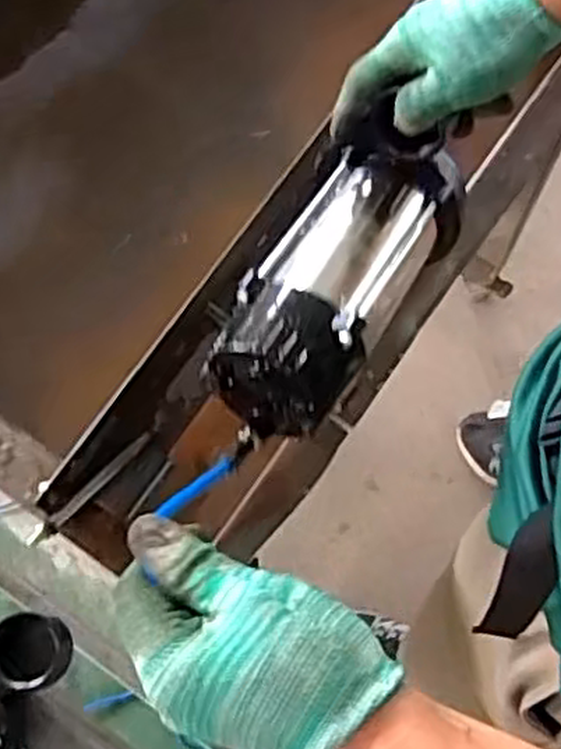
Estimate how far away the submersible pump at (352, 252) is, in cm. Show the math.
Edge pixels: (445, 131), (234, 416)
Physical size: about 24.7 cm
Apparent size = sqrt((445 - 234)^2 + (416 - 131)^2) = 355 px
Focal length: about 870 px
Depth = focal length * physical size / apparent size = 870 * 24.7 / 355 = 60.5 cm
